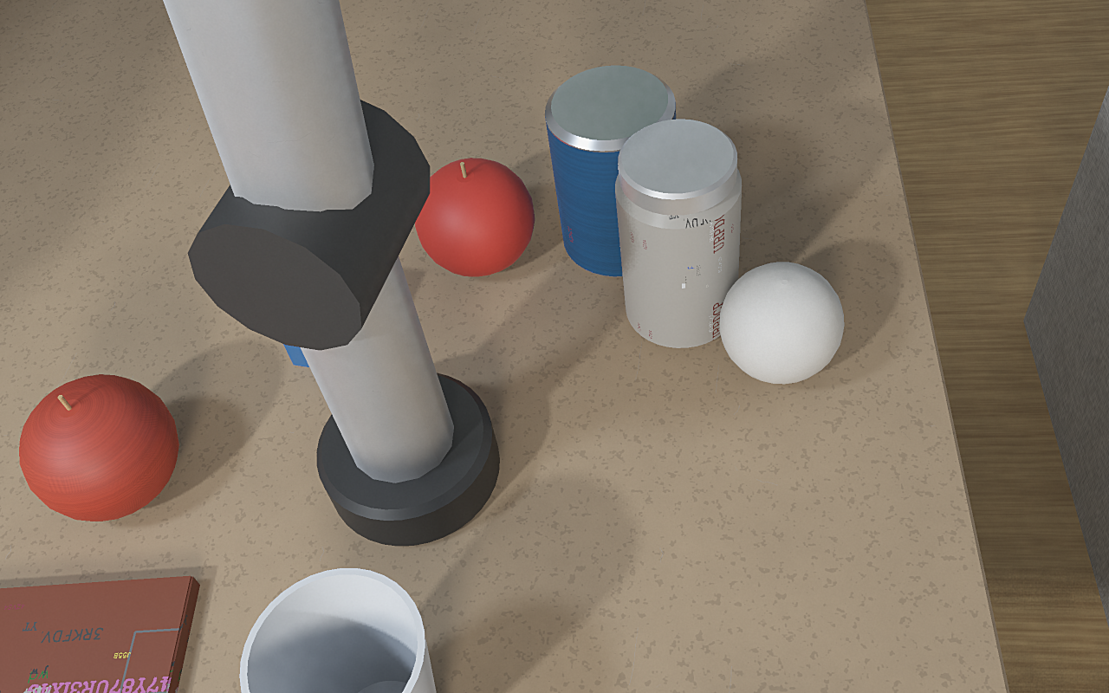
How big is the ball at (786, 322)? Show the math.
Real size ≈ 6.4 cm
Opposite edges: (720, 322), (843, 322)
Size in pixels = 843 - 720 = 123 px
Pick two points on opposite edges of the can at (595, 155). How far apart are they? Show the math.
Real size ≈ 11.7 cm
Opposite edges: (565, 248), (626, 66)
Size in pixels = √((626 - 565)² + (248 - 66)²) = 192 px
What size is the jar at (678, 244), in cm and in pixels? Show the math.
Real size ≈ 13.0 cm
Opposite edges: (678, 119), (678, 347)
Size in pixels = 347 - 119 = 228 px
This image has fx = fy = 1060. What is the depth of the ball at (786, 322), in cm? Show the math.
Distance = focal length · real size / size in pixels = 1060 · 6.4 / 123 = 55.2 cm
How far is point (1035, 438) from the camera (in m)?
1.391
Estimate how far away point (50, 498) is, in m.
0.544
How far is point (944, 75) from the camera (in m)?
1.866
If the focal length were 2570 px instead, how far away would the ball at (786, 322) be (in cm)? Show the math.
Distance = focal length · real size / size in pixels = 2570 · 6.4 / 123 = 133.7 cm
